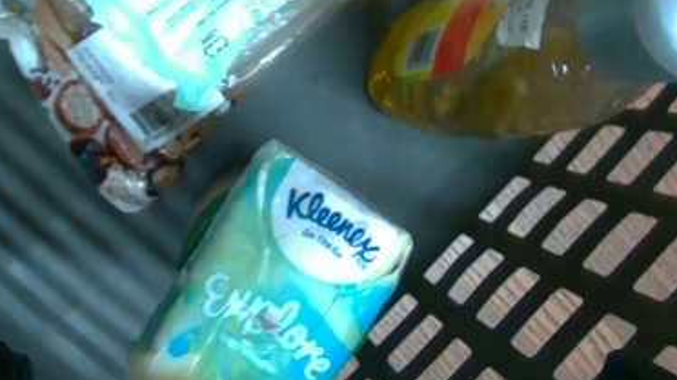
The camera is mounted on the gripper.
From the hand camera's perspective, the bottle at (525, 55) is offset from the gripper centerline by 3.2 cm up.
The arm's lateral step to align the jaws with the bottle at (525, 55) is 5.6 cm to the right.
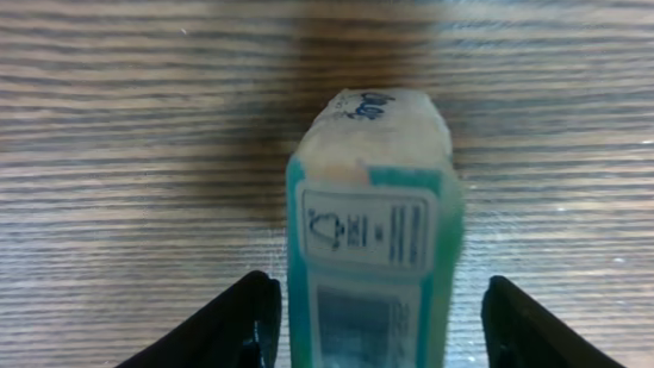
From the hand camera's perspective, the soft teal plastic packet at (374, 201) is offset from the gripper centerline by 3.9 cm up.
